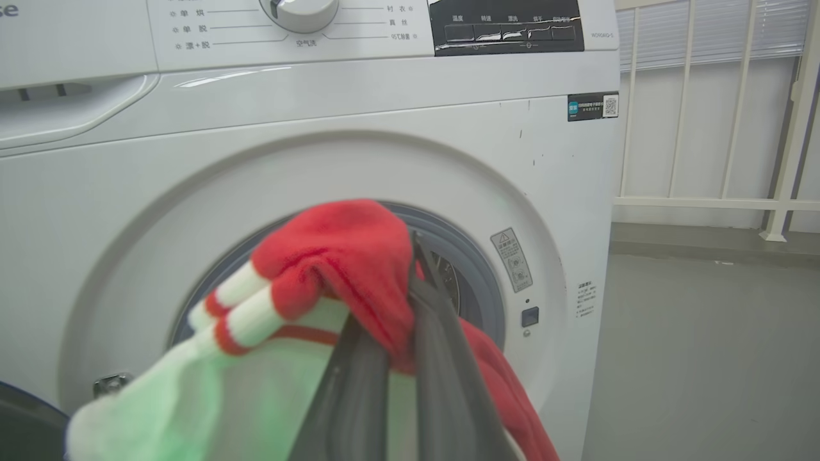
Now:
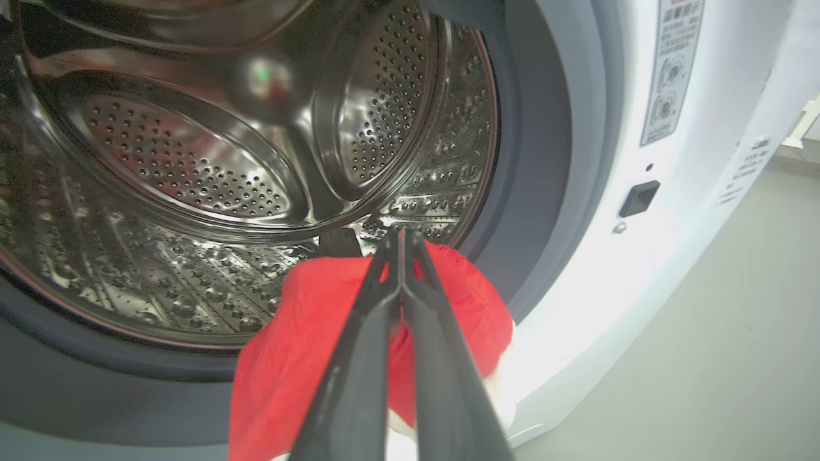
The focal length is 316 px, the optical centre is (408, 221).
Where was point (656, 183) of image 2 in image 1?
[536, 307]
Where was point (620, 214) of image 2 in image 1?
[522, 325]
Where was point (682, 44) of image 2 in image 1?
[514, 253]
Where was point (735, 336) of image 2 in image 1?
[736, 428]
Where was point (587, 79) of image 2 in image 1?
[471, 274]
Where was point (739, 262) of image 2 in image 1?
[736, 356]
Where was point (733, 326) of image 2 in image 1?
[733, 418]
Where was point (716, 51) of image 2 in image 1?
[534, 251]
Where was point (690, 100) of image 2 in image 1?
[533, 270]
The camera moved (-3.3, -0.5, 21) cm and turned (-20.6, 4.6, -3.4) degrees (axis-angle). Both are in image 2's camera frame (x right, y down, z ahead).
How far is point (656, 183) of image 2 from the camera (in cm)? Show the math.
In image 1: (536, 307)
Lens distortion: small
Corrected for the turn = (536, 307) rotated by (20.6, -4.6, 3.4) degrees = (502, 197)
Parallax in x = 502 − 656 = -154 px
Pixels from centre = 502 − 408 = 94 px
Depth = (focal length × move right − pixels from centre × move ahead) / parallax = (316 × (-3.3) − 94 × 21) / (-154) = (-1042.8 − 1974) / (-154) = -3016.8 / (-154) = 19.6 cm
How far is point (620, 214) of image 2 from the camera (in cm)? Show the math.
In image 1: (522, 325)
Lens distortion: small
Corrected for the turn = (522, 325) rotated by (20.6, -4.6, 3.4) degrees = (486, 212)
Parallax in x = 486 − 620 = -134 px
Pixels from centre = 486 − 408 = 78 px
Depth = (focal length × move right − pixels from centre × move ahead) / parallax = (316 × (-3.3) − 78 × 21) / (-134) = (-1042.8 − 1638) / (-134) = -2680.8 / (-134) = 20.0 cm
